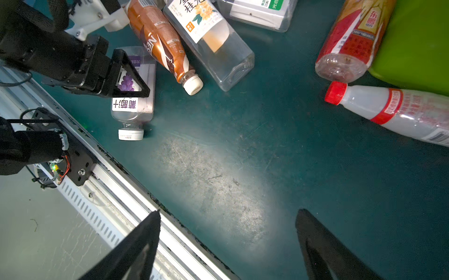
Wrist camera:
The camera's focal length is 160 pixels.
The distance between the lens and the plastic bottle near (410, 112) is 7.5 inches.
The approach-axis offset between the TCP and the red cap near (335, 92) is 6.3 inches.
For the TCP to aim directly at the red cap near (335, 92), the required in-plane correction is 6.3 inches right and 1.2 inches up.
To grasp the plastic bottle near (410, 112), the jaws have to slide right.
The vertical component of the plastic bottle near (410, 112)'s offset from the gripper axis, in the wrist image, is 0.8 inches up.
